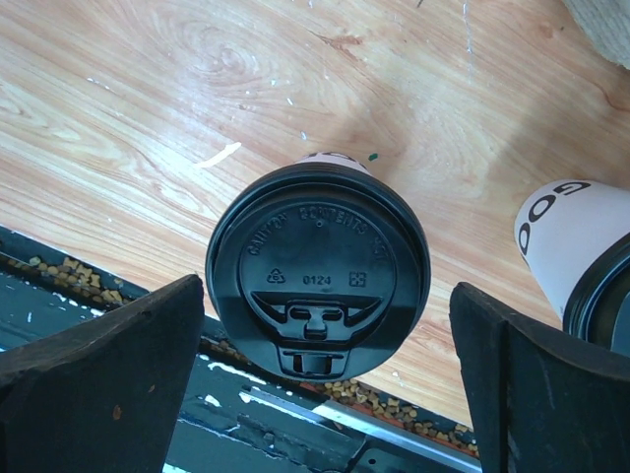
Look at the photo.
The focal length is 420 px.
left/right distance from the fingertips to the white cup near (580, 214)
I need it in centimeters.

12 centimetres right

Along the approach vector, what's the offset from the TCP to the white cup near (580, 214)? I need it in centimeters.

About 6 centimetres

